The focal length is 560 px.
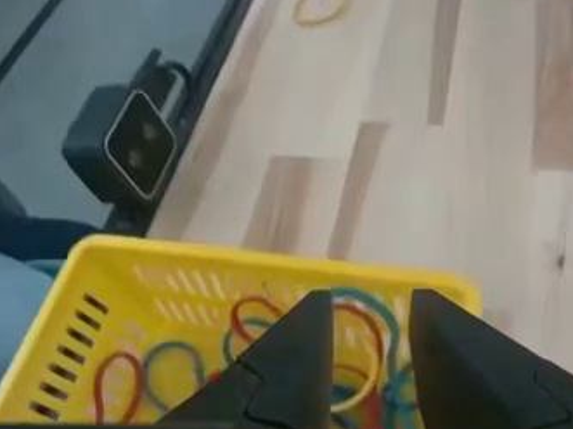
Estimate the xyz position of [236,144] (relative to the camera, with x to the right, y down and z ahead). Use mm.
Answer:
(-27, -39, 312)

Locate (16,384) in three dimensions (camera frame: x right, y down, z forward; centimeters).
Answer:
(-9.1, 5.8, 19.5)

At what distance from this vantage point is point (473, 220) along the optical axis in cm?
24.7

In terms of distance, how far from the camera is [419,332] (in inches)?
3.76

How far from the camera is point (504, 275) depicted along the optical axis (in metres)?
0.229

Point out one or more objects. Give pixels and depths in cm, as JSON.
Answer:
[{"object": "bin", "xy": [135, 307], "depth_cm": 23.9}]

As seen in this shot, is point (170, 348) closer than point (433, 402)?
No

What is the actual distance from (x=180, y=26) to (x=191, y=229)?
169.2 cm

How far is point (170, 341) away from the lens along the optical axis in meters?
0.245

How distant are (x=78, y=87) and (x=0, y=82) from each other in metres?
0.327

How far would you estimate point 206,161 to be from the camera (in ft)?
1.016

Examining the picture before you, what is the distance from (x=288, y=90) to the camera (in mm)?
328

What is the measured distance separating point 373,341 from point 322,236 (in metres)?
0.076

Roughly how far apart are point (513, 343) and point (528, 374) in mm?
10

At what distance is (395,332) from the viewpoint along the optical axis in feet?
0.627

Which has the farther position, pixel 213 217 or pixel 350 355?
pixel 213 217

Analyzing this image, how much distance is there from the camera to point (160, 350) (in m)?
0.246

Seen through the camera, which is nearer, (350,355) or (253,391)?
(253,391)
